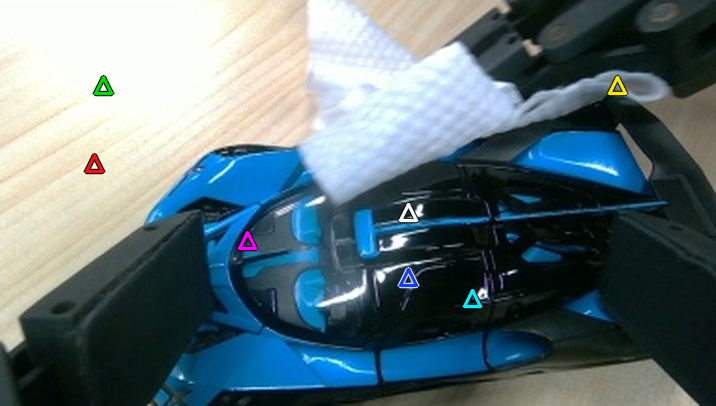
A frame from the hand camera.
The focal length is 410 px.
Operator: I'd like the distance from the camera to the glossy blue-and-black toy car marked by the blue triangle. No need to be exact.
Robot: About 3 in.
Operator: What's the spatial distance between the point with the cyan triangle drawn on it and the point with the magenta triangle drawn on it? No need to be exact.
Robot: About 2 in.
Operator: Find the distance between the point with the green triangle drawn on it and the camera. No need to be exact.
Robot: About 6 in.
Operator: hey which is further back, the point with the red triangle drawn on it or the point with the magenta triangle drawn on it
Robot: The point with the red triangle drawn on it.
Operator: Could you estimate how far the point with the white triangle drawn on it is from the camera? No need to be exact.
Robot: About 3 in.
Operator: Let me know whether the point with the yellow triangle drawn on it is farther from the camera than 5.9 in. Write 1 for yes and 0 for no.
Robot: 0
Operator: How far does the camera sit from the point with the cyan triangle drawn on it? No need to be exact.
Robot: About 3 in.
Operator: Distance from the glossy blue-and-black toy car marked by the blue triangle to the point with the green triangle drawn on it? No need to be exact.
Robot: About 5 in.
